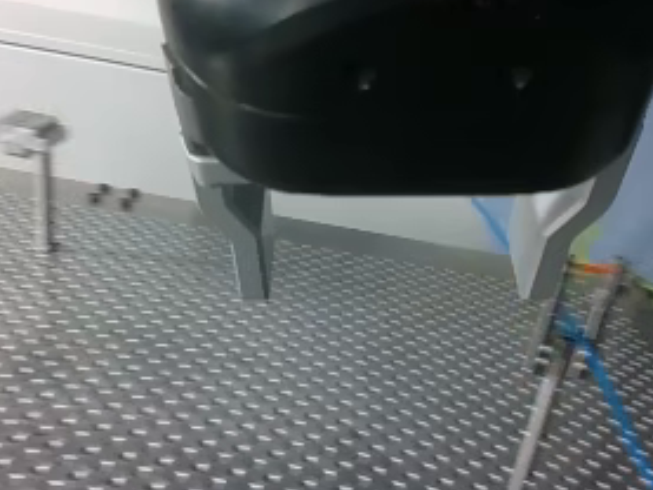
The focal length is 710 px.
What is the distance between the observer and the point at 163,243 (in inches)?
25.19

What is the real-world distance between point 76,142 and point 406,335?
2.719 ft

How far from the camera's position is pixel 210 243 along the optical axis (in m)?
0.656

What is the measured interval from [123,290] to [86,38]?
760 mm

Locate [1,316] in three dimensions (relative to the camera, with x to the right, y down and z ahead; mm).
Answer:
(-223, 49, 495)

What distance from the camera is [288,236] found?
2.298 ft

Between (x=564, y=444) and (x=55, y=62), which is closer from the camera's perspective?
(x=564, y=444)

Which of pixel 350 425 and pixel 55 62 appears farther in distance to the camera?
pixel 55 62

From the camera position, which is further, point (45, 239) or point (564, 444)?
point (45, 239)

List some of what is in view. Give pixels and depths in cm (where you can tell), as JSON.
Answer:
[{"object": "thin post", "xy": [536, 418], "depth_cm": 35.5}, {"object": "blue cable", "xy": [614, 406]}]

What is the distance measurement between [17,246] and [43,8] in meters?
0.898

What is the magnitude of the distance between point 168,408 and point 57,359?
0.280ft

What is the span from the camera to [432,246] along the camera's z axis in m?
0.744

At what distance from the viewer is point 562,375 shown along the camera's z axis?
0.343m

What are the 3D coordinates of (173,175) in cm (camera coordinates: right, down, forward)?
(-25.7, -11.7, 120.8)

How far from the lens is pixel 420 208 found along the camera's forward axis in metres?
1.168

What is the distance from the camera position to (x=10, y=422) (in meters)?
0.404

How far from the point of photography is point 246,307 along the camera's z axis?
1.842 feet
